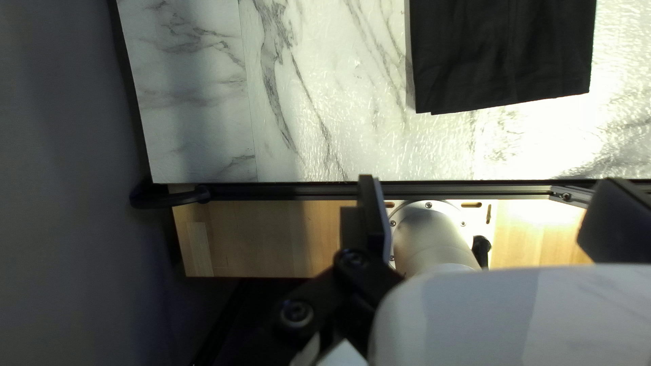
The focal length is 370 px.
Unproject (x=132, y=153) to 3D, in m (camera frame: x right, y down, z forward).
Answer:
(-0.276, -0.054, 0.520)

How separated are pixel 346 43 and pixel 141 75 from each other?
0.274 m

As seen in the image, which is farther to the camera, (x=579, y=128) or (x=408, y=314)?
(x=579, y=128)

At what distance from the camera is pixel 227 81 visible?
1.574ft

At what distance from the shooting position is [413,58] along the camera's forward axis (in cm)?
43.6

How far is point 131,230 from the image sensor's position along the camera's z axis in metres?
0.522

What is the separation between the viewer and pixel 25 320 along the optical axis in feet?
1.216

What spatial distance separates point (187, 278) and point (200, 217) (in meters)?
0.172

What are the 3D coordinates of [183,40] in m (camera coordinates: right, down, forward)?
(-0.183, -0.193, 0.467)

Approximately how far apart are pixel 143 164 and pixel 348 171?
0.300 m

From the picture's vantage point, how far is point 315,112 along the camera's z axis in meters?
0.483

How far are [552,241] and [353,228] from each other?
506 mm

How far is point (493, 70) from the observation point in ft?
1.415

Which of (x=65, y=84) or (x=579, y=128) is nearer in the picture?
(x=65, y=84)

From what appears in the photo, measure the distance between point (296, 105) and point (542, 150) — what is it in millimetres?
323

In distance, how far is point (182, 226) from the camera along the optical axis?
22.51 inches

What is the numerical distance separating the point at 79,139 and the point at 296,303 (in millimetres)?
446

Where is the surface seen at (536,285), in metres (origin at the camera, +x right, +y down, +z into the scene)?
(0.042, 0.019, 0.074)

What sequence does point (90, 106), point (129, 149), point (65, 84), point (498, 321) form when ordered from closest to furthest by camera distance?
1. point (498, 321)
2. point (65, 84)
3. point (90, 106)
4. point (129, 149)

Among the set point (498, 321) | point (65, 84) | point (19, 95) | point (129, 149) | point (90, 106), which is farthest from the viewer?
point (129, 149)

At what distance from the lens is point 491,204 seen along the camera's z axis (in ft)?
1.651

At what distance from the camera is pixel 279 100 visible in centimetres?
48.2

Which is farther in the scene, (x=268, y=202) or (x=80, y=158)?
(x=268, y=202)
